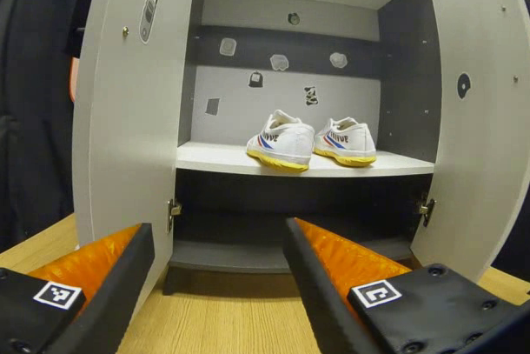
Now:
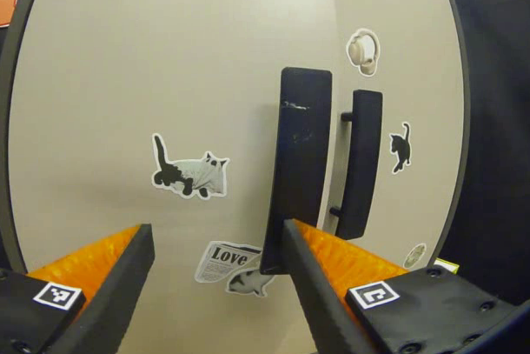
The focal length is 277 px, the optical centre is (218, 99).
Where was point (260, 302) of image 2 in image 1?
hidden
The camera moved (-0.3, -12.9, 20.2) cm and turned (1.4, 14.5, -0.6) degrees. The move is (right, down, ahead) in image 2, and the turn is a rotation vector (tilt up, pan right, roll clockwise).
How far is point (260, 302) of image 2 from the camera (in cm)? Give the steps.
Same point in image 1: hidden, so can't triangulate
Estimated depth ≈ 19.8 cm
